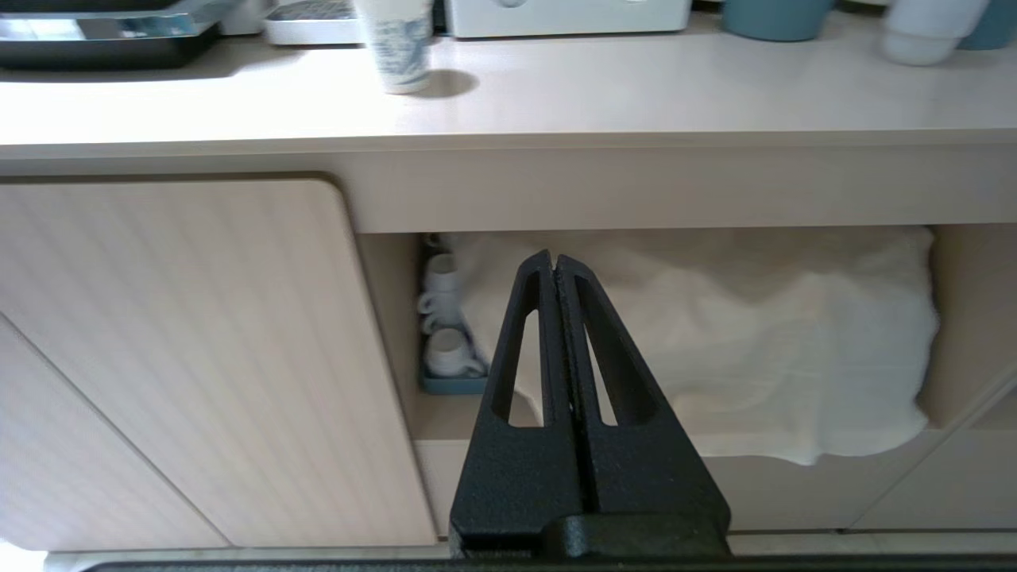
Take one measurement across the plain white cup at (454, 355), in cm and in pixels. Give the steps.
Actual size ≈ 7.4 cm
Endpoints: (454, 329), (454, 376)
Size in pixels = 376 - 329 = 47 px
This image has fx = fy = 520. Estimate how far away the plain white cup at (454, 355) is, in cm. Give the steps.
Distance = focal length * actual size / size in pixels = 520 * 7.4 / 47 = 81.9 cm
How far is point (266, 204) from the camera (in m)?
0.466
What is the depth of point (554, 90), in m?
0.497
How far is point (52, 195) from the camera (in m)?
0.458
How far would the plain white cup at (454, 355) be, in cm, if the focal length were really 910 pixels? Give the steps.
Distance = focal length * actual size / size in pixels = 910 * 7.4 / 47 = 143.3 cm
